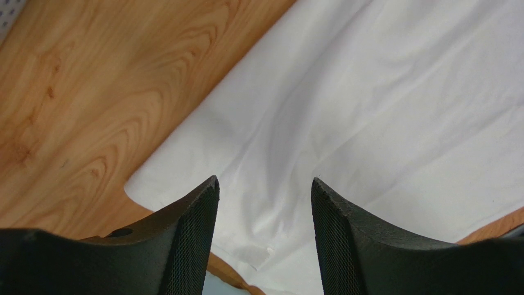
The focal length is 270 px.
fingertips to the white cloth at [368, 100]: 0.144 metres
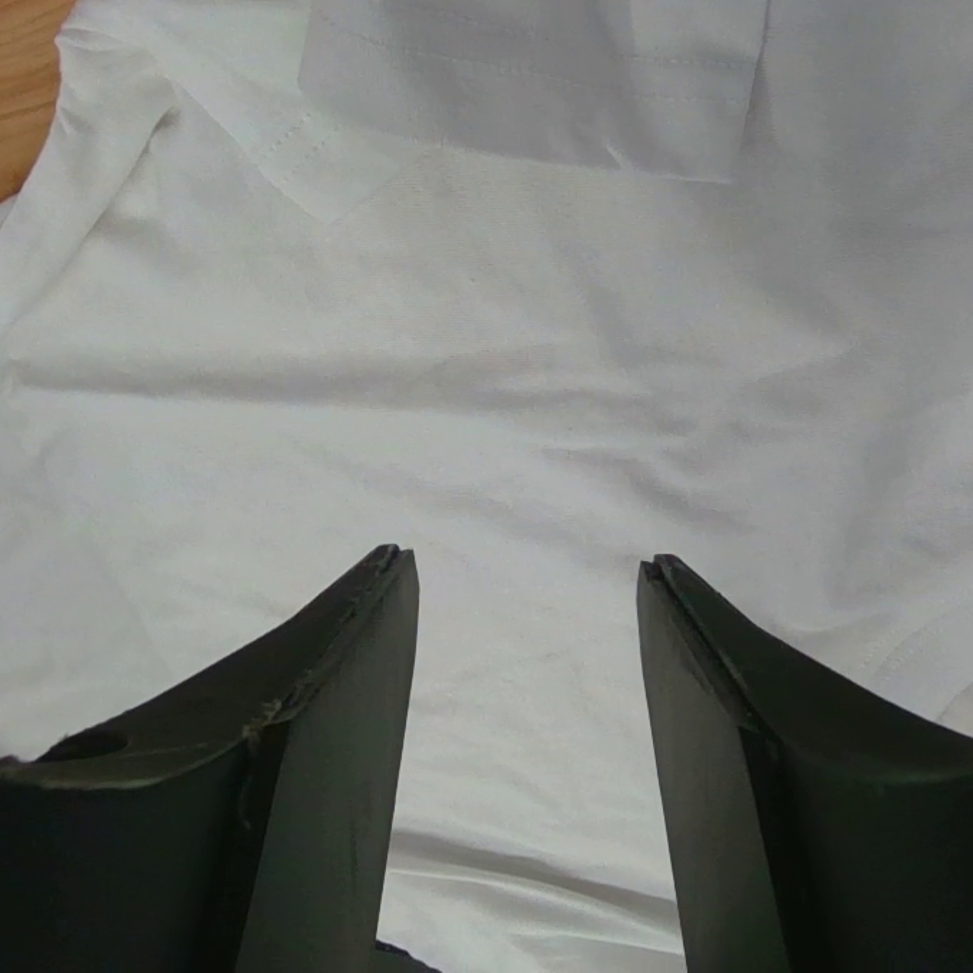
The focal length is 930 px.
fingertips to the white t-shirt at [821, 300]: 0.090 metres
